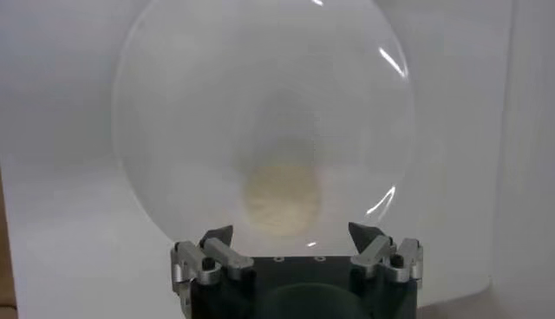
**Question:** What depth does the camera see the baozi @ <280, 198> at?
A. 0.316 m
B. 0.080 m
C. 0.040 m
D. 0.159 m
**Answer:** A

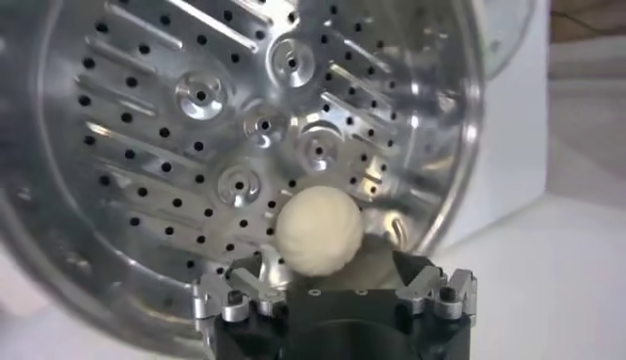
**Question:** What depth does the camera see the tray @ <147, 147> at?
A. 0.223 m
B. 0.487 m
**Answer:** A

